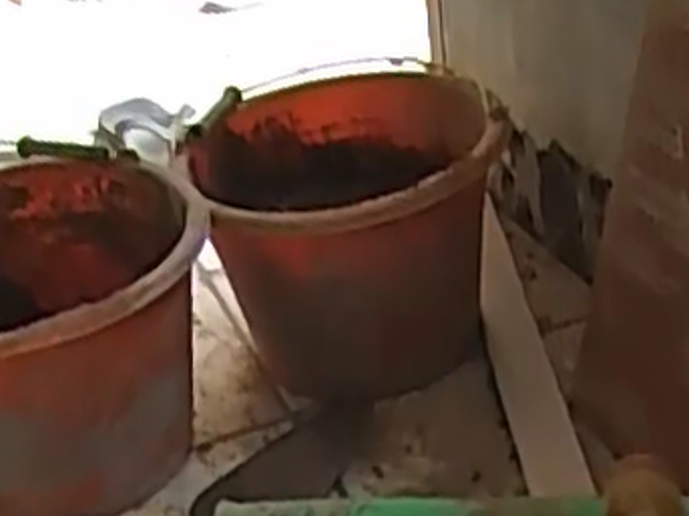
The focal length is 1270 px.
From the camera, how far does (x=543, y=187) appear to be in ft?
4.011

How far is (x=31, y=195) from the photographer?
109.0cm

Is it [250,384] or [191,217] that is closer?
[191,217]

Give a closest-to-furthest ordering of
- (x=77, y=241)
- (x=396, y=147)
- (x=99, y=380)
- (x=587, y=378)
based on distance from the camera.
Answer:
(x=99, y=380) → (x=587, y=378) → (x=77, y=241) → (x=396, y=147)

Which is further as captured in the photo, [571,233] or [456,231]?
[571,233]

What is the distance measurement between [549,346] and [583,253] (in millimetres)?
110

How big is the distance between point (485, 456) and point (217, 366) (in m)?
0.287

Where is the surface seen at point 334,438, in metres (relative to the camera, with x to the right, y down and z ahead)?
(-0.008, 0.141, 0.993)

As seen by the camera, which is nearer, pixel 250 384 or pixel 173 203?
pixel 173 203

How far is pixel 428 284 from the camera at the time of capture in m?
0.974

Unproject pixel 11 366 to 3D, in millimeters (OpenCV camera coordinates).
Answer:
(-216, 70, 829)

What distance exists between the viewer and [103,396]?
2.883 ft

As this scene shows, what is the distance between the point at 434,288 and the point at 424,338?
0.184 ft

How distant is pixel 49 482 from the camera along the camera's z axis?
2.990ft

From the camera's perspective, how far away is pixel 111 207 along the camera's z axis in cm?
105.6

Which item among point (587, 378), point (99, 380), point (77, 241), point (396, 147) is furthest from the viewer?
point (396, 147)

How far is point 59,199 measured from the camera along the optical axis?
108.2cm

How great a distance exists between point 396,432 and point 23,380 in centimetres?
29.6

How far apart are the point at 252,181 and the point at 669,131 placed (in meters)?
0.474

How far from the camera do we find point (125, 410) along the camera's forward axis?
0.899 metres

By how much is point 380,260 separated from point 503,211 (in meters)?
0.388

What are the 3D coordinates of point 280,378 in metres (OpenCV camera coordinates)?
(-0.056, 0.105, 1.107)

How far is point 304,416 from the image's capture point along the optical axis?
103.4 centimetres
